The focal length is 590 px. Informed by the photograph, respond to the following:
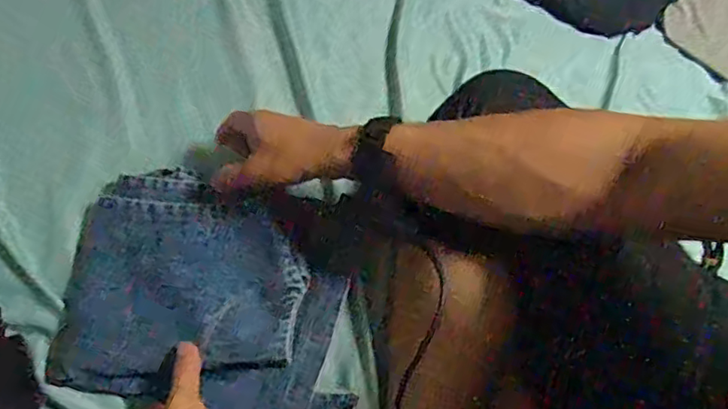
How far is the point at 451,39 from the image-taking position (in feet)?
2.35

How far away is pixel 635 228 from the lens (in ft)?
1.29

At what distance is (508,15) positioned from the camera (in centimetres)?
72.2

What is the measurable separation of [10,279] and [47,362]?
0.09 metres

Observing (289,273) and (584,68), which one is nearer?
(289,273)

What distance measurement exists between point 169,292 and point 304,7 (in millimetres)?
369

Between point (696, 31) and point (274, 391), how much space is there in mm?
642

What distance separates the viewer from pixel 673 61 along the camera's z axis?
0.71 m

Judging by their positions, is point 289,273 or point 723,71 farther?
point 723,71

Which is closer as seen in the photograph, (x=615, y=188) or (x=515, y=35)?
(x=615, y=188)

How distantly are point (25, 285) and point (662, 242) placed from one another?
1.744 feet

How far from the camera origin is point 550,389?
17.00 inches

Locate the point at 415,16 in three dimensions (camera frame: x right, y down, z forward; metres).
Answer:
(0.061, -0.224, 0.717)

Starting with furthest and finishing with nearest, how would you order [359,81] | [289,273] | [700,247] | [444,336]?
1. [359,81]
2. [289,273]
3. [444,336]
4. [700,247]

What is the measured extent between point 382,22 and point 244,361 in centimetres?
41.9

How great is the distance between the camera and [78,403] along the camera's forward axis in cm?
50.3

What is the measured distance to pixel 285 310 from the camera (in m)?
0.53

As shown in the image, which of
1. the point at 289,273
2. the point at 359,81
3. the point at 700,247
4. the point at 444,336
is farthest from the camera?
the point at 359,81

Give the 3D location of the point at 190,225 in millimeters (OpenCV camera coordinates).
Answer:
(-163, 20, 555)

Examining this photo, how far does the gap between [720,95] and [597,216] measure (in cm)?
40.4

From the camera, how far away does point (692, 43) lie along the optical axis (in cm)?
72.4

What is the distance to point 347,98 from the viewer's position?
2.227 feet

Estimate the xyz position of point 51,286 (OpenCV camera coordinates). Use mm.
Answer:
(-290, 77, 546)
